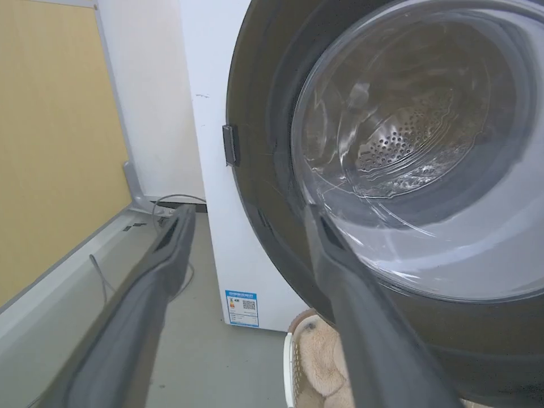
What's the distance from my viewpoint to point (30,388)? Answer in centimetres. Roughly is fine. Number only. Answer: 55
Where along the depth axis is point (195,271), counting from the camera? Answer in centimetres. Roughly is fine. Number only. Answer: 86
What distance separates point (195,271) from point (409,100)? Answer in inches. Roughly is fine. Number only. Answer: 28
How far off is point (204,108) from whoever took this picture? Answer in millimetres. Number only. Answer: 399
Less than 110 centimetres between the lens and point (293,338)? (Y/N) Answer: Y.
